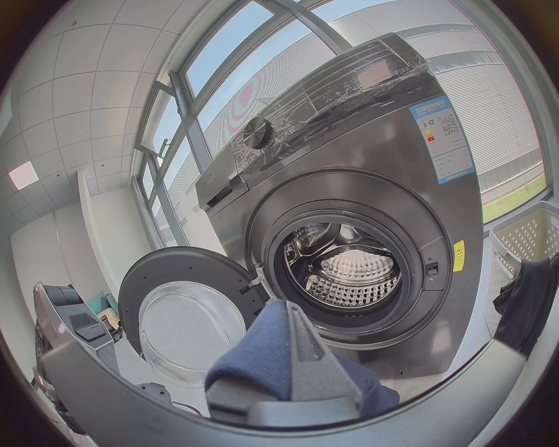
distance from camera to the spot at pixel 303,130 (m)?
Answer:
0.208 m
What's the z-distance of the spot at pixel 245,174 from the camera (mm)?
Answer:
297 mm
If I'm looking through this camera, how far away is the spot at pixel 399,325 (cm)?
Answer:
23.3 cm
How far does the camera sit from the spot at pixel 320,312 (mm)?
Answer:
390 mm
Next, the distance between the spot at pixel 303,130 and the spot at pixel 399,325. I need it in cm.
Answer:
42.7 cm
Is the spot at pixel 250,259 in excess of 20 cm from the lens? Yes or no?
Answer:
yes
